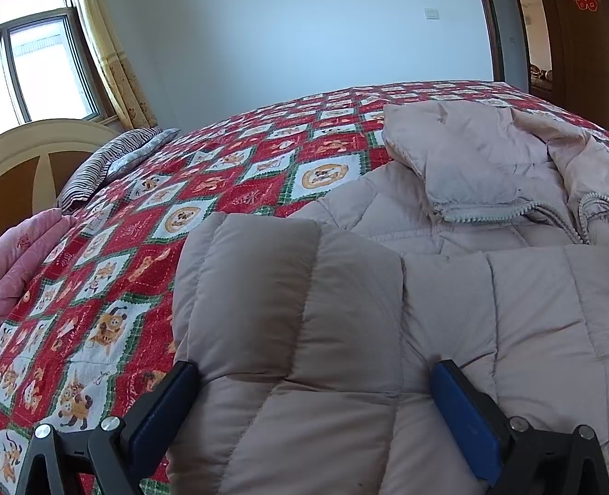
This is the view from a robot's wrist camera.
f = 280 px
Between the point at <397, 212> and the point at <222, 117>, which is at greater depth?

The point at <222, 117>

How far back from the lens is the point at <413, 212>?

16.0 cm

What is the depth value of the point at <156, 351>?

17.0 cm

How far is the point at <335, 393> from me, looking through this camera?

8.5 cm

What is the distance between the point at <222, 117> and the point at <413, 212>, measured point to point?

214.8 cm

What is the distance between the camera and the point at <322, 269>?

11.4 cm

